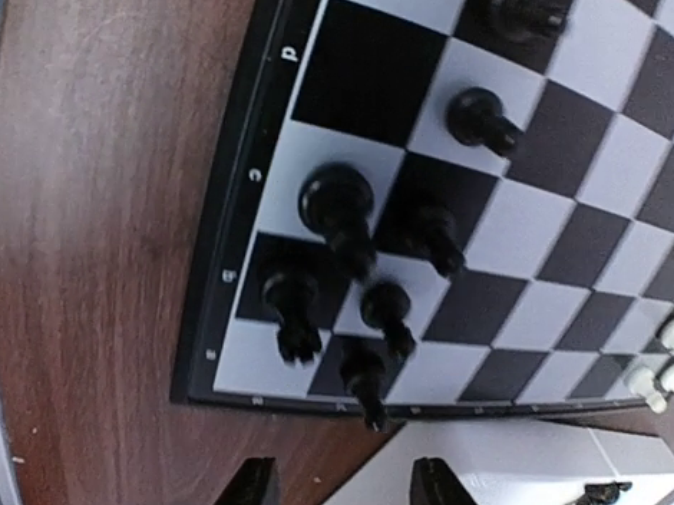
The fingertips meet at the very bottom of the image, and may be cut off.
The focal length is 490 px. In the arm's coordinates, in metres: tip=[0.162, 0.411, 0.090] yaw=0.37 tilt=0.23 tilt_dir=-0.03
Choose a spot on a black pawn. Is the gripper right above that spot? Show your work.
Black pawn: pixel (385, 304)
Spot straight below the gripper: (300, 311)
Error right in the image ≈ 0.025 m
Error up in the image ≈ 0.002 m
Image right, in the arm's axes = (cos(yaw), sin(yaw)) = (cos(0.37), sin(0.37)) = (0.932, 0.362)
Image up, in the arm's axes = (-sin(yaw), cos(yaw)) = (-0.362, 0.932)
Move = error right × image right + error up × image up = 0.025 × (0.932, 0.362) + 0.002 × (-0.362, 0.932) = (0.023, 0.011) m
Goal = tip + move = (0.162, 0.411) + (0.023, 0.011) = (0.185, 0.422) m
Length of the move = √(0.023² + 0.011²) = 0.025 m
Lined up (within 0.02 m)? 0.025 ≥ 0.02, so no
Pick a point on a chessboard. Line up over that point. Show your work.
Chessboard: pixel (442, 115)
Spot straight below the gripper: (300, 311)
Error right in the image ≈ 0.040 m
Error up in the image ≈ 0.057 m
Image right, in the arm's axes = (cos(yaw), sin(yaw)) = (cos(0.37), sin(0.37)) = (0.932, 0.362)
Image up, in the arm's axes = (-sin(yaw), cos(yaw)) = (-0.362, 0.932)
Move = error right × image right + error up × image up = 0.040 × (0.932, 0.362) + 0.057 × (-0.362, 0.932) = (0.017, 0.068) m
Goal = tip + move = (0.162, 0.411) + (0.017, 0.068) = (0.179, 0.479) m
Length of the move = √(0.017² + 0.068²) = 0.070 m
Already lined up (within 0.02 m)? 0.070 ≥ 0.02, so no
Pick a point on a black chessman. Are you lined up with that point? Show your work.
Black chessman: pixel (363, 366)
Spot straight below the gripper: (300, 311)
Error right in the image ≈ 0.020 m
Error up in the image ≈ -0.027 m
Image right, in the arm's axes = (cos(yaw), sin(yaw)) = (cos(0.37), sin(0.37)) = (0.932, 0.362)
Image up, in the arm's axes = (-sin(yaw), cos(yaw)) = (-0.362, 0.932)
Move = error right × image right + error up × image up = 0.020 × (0.932, 0.362) + (-0.027) × (-0.362, 0.932) = (0.028, -0.018) m
Goal = tip + move = (0.162, 0.411) + (0.028, -0.018) = (0.190, 0.393) m
Length of the move = √(0.028² + (-0.018)²) = 0.033 m
Lined up (within 0.02 m)? 0.033 ≥ 0.02, so no
